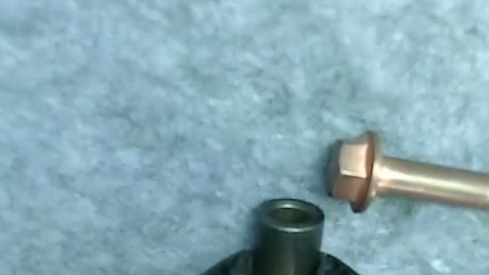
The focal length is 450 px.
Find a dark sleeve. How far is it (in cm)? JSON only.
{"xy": [288, 253], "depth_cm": 10.7}
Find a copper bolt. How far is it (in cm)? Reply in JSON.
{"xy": [451, 186], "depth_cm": 11.0}
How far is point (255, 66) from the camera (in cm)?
10.9
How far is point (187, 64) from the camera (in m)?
0.109
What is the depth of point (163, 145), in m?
0.118
